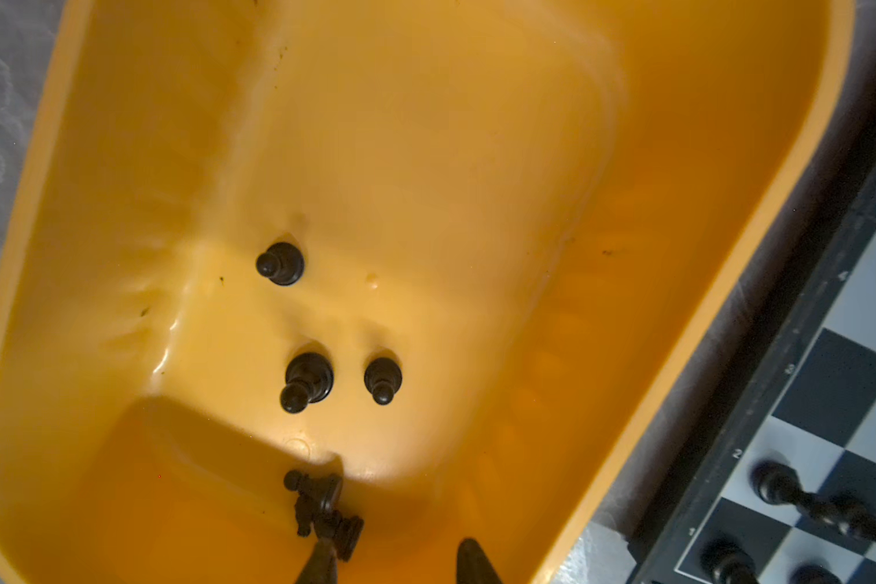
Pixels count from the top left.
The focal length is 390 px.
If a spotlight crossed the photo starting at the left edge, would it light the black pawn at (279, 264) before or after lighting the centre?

before

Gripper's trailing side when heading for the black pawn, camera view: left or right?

right

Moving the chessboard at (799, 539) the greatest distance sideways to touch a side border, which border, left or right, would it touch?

left

